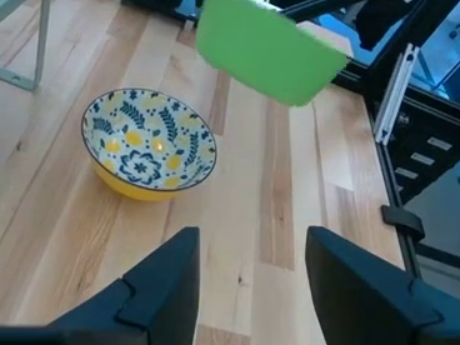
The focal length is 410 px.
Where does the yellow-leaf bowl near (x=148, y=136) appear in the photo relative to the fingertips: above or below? Above
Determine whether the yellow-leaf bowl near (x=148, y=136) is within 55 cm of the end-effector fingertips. Yes
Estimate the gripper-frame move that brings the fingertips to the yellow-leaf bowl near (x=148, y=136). Left 8.2 cm, down 4.5 cm, forward 30.0 cm
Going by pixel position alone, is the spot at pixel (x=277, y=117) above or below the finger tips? Above
